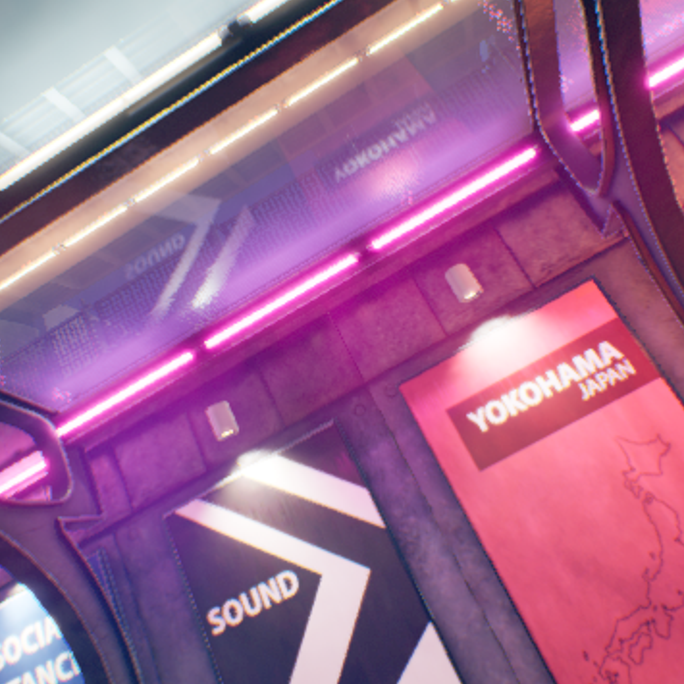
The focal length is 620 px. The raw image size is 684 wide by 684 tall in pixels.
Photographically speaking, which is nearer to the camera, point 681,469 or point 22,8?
point 681,469

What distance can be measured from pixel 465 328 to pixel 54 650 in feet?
22.2

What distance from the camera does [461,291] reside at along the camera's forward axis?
743 cm

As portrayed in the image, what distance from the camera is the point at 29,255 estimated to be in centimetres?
1676

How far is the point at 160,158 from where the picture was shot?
1572 centimetres

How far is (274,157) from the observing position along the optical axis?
20.7 metres

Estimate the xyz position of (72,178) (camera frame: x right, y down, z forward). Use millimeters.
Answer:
(-2085, -1279, 4646)

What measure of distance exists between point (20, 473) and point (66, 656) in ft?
8.27

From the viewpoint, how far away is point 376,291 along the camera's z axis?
814cm

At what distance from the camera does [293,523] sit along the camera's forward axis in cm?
774

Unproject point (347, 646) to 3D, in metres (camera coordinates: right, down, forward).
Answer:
(0.06, 3.45, 7.29)

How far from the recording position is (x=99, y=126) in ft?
15.0

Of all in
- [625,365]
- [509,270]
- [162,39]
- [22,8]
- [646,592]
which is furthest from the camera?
[162,39]

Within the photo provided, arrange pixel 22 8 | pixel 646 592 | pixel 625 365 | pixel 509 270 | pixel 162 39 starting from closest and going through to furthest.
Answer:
1. pixel 646 592
2. pixel 625 365
3. pixel 509 270
4. pixel 22 8
5. pixel 162 39

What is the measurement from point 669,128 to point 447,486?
5159 millimetres

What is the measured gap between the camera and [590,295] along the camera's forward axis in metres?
7.30

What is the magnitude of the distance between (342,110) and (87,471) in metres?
15.9

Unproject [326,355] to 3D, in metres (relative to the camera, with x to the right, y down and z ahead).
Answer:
(-0.21, 0.15, 8.16)

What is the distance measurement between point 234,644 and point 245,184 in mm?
16178

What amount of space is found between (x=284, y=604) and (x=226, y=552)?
3.16ft

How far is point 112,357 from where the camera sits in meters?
9.11

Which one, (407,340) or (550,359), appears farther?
(407,340)

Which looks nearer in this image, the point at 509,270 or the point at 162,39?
the point at 509,270
